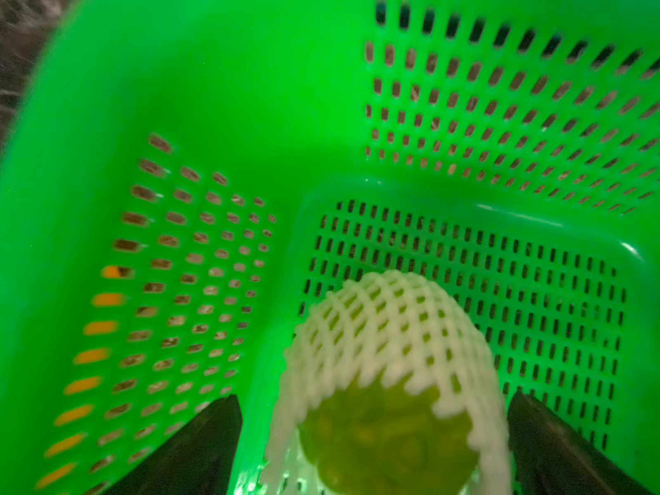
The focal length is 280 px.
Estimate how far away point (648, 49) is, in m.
0.074
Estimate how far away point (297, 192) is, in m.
0.141
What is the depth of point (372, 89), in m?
0.104
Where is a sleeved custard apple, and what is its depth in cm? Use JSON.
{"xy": [387, 433], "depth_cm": 6.8}
